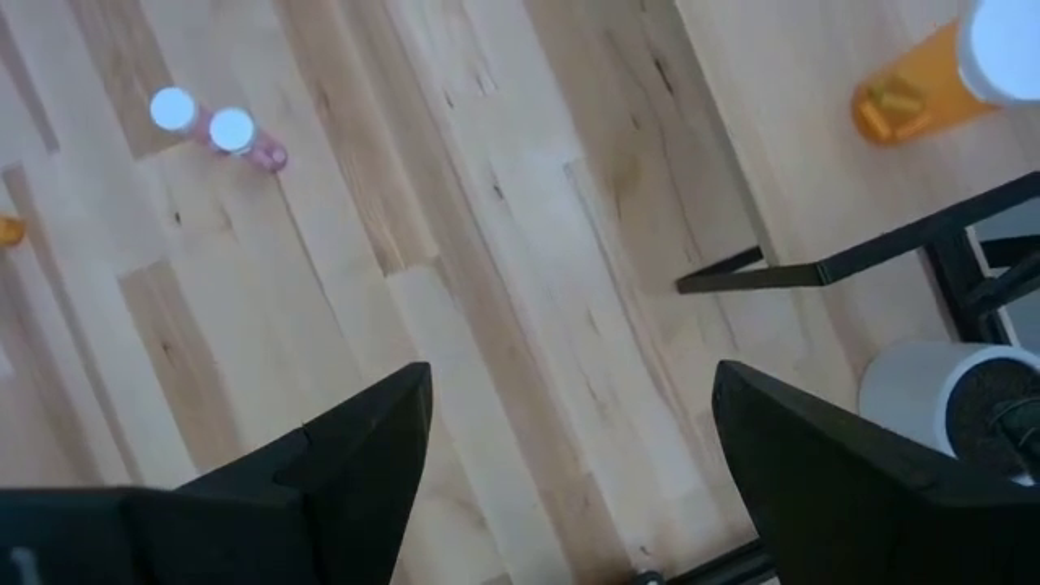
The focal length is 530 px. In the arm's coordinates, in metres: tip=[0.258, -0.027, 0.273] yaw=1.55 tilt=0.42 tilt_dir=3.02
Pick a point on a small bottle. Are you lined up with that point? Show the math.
Small bottle: at (239, 138)
Spot straight below the gripper: (521, 342)
Gap right in the image ~ -0.177 m
Gap up in the image ~ 0.127 m
Image right, in the arm's axes = (cos(yaw), sin(yaw)) = (cos(1.55), sin(1.55)) = (0.021, 1.000)
Image up, in the arm's axes = (-sin(yaw), cos(yaw)) = (-1.000, 0.021)
Move = gap right * image right + gap up * image up = -0.177 * (0.021, 1.000) + 0.127 * (-1.000, 0.021) = (-0.131, -0.174) m
Goal = tip + move = (0.258, -0.027) + (-0.131, -0.174) = (0.127, -0.201) m
Length of the move = sqrt((-0.131)**2 + (-0.174)**2) = 0.218 m
Lined up (within 0.02 m)? 0.218 >= 0.02, so no
